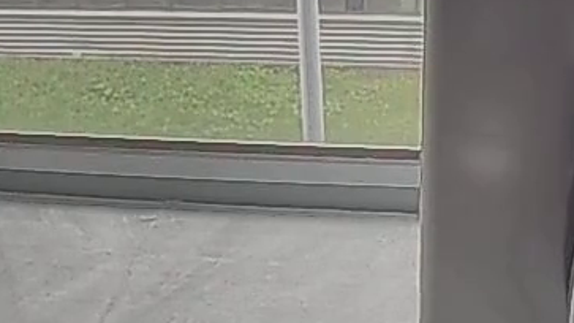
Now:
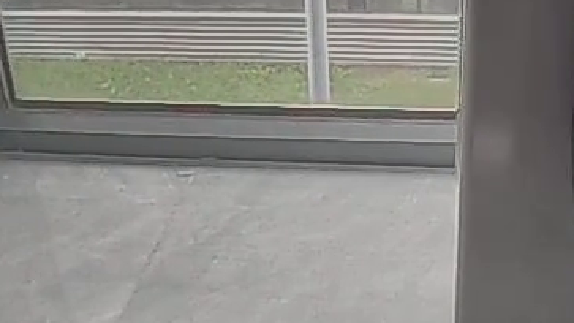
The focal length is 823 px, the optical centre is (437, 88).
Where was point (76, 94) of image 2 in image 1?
[40, 122]
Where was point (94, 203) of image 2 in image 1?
[48, 250]
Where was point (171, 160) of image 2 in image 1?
[134, 201]
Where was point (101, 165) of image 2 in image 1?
[60, 205]
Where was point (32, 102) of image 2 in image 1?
out of view
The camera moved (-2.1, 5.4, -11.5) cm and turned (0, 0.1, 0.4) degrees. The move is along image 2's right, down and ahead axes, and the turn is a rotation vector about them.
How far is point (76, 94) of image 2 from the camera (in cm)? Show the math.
In image 1: (40, 122)
Lens distortion: too large to triangulate
Estimated depth ≈ 130.7 cm
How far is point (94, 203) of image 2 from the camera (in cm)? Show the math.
In image 1: (48, 250)
Lens distortion: too large to triangulate
Estimated depth ≈ 115.5 cm
